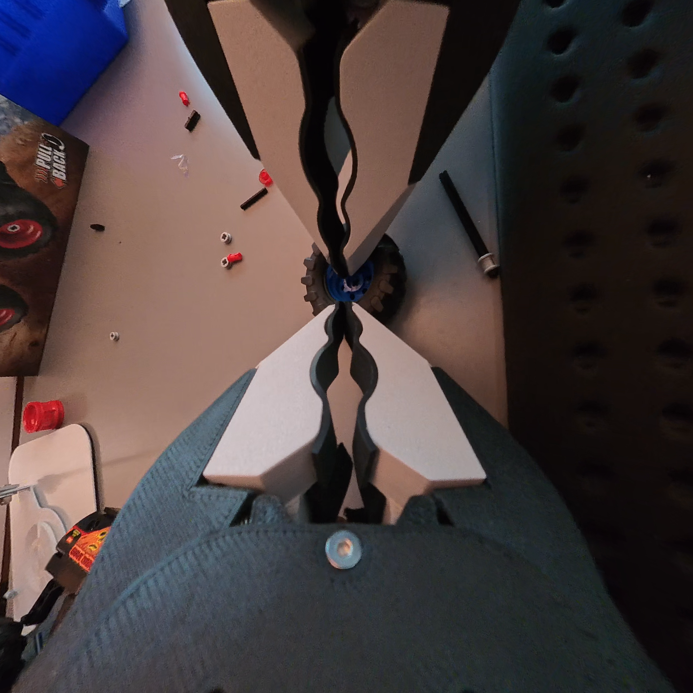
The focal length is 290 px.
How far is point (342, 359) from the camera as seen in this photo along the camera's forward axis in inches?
6.86

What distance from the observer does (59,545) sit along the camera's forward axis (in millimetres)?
178

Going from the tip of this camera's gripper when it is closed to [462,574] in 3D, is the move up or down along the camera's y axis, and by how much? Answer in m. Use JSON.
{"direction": "down", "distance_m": 0.052}

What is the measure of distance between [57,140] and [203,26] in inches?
13.84

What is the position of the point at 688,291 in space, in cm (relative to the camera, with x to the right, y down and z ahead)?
(11.7, -1.9, 9.9)

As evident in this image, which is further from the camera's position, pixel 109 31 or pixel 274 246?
pixel 109 31

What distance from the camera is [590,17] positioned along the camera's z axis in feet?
0.38

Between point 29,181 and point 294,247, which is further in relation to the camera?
point 29,181

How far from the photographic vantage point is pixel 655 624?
3.80 inches

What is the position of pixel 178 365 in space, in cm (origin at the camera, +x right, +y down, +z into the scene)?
(-13.4, 1.5, 23.3)

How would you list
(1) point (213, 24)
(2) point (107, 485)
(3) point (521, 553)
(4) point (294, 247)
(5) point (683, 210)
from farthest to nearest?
1. (2) point (107, 485)
2. (4) point (294, 247)
3. (5) point (683, 210)
4. (1) point (213, 24)
5. (3) point (521, 553)

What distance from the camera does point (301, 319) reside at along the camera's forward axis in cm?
18.9

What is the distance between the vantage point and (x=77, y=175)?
31.2cm

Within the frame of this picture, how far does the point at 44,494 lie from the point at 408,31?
17.94 inches

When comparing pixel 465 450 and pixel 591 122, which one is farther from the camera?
pixel 591 122

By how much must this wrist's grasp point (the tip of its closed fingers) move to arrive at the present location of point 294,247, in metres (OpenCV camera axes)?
(-0.035, -0.051, 0.042)

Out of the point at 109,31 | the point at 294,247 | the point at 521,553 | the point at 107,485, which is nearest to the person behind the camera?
the point at 521,553

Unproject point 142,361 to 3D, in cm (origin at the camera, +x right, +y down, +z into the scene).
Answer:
(-17.7, 1.3, 25.2)

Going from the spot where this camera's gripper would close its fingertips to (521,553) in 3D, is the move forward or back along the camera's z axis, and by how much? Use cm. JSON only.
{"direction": "back", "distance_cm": 10.0}

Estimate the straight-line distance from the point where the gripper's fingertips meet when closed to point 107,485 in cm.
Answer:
27.9

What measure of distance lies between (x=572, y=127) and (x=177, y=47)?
1.099ft

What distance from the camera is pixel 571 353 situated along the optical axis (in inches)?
4.42

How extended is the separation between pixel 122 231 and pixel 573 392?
14.42 inches

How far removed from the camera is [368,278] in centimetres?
15.5

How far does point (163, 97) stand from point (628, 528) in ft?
1.40

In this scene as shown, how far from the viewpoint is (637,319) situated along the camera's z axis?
0.342 ft

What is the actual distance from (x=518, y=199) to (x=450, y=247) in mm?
35
